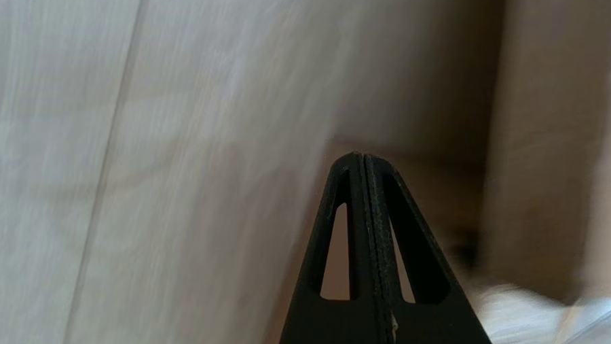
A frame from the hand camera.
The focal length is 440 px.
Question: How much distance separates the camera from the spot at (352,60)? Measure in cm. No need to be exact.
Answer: 24cm

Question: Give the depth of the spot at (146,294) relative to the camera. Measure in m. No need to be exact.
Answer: 0.25m

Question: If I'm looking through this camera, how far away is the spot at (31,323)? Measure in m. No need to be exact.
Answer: 0.23m

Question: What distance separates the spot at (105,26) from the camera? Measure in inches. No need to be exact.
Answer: 8in

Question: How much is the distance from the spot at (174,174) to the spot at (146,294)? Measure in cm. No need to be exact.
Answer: 7cm

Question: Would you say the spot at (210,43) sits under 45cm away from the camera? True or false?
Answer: True

